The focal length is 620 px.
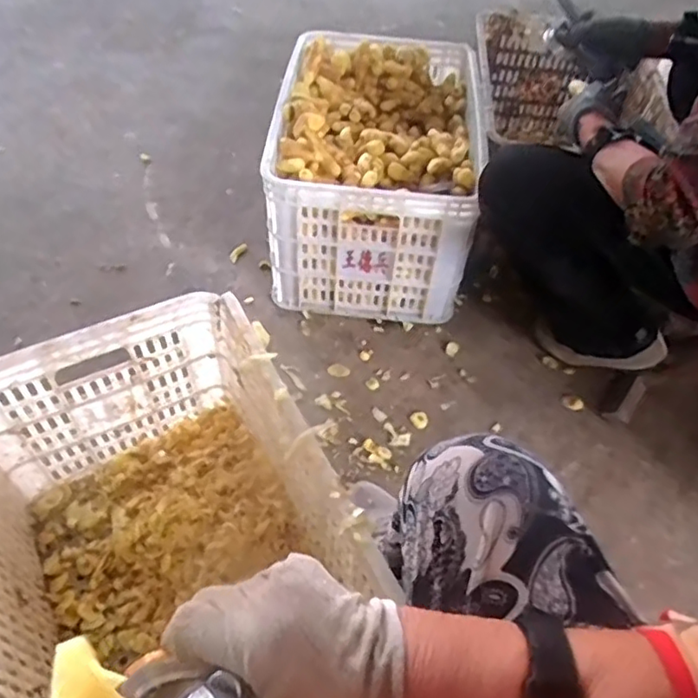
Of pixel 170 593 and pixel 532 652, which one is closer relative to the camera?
pixel 532 652

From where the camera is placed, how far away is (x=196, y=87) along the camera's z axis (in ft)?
4.88

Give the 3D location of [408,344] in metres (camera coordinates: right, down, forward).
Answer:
(0.106, -0.009, 1.109)

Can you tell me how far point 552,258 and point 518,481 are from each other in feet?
1.69

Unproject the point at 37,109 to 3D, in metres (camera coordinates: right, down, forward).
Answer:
(-0.746, -0.574, 1.485)

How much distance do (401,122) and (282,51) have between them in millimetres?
502

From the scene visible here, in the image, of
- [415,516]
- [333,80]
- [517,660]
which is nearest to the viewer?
[517,660]

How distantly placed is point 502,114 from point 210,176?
0.63 metres

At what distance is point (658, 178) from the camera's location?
27.86 inches

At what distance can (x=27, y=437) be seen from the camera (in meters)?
0.82

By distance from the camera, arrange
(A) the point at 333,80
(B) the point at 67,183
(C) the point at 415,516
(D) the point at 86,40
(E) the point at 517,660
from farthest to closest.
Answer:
(D) the point at 86,40 → (B) the point at 67,183 → (A) the point at 333,80 → (C) the point at 415,516 → (E) the point at 517,660

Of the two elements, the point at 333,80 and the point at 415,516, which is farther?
the point at 333,80

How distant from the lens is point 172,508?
2.871ft

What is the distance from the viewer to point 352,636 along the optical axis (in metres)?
0.31

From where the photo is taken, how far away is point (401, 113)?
3.777 ft

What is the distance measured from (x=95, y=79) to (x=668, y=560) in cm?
160.2

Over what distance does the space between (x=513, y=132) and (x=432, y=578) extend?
114.6 cm

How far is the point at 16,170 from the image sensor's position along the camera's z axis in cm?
136.1

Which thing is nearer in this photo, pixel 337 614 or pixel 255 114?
pixel 337 614

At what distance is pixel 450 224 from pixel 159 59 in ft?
3.39

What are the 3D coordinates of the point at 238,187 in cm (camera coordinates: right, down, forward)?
(-23.4, -34.3, 131.5)

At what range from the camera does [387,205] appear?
0.94m

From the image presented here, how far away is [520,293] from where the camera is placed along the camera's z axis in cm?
110.4
